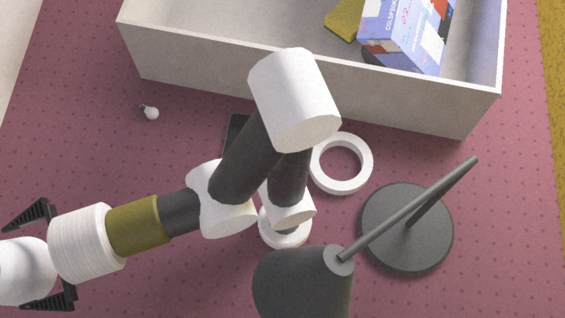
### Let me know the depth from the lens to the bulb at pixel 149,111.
Around 93.5 cm

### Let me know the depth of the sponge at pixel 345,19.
Around 100.0 cm

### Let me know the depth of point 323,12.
Around 104.2 cm

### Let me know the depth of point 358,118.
Around 94.7 cm

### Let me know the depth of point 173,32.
Around 82.2 cm

